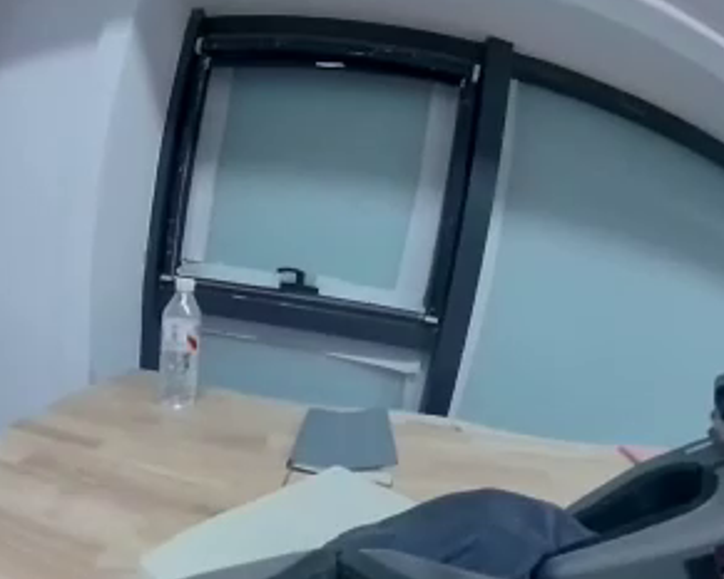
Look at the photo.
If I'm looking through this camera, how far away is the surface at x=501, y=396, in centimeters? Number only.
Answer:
116.4
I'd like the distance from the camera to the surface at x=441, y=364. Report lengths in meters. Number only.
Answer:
1.063
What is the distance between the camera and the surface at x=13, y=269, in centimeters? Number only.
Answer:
80.1
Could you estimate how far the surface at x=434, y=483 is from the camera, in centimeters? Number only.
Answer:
49.6
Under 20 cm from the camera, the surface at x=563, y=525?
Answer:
Yes
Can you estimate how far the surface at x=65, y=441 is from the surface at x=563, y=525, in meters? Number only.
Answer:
0.581
